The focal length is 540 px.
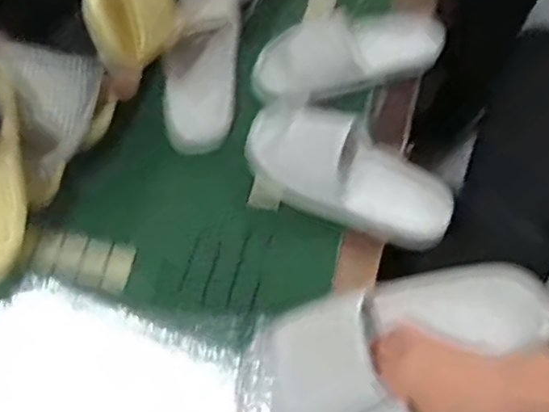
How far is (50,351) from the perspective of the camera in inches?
22.14

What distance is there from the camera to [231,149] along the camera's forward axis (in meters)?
0.734

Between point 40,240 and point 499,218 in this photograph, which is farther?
point 499,218

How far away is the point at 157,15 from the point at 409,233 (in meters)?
0.404

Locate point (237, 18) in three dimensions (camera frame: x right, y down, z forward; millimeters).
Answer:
(-51, -260, 750)

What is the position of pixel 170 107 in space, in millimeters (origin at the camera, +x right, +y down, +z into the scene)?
(-139, -131, 719)

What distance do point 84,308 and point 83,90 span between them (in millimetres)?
255

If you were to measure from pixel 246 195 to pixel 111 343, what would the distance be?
0.248 metres

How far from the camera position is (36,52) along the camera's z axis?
607 millimetres

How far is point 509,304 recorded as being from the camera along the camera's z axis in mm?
469

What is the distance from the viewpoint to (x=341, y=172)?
0.661 meters

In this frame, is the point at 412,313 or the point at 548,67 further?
the point at 548,67

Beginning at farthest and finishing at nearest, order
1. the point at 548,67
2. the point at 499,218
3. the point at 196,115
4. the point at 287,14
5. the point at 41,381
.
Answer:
the point at 548,67 → the point at 499,218 → the point at 287,14 → the point at 196,115 → the point at 41,381

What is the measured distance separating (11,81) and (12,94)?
16 millimetres

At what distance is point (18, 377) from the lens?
1.815 ft

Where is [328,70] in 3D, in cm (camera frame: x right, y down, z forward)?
(7.5, -18.7, 75.6)

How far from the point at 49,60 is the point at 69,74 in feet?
0.087

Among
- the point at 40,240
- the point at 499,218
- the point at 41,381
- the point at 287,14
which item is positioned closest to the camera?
the point at 41,381

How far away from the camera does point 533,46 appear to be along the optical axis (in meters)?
1.255

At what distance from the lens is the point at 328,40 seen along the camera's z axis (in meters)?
0.758

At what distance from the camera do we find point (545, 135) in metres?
1.302

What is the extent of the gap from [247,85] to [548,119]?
860 millimetres

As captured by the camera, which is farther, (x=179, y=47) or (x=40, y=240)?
(x=179, y=47)
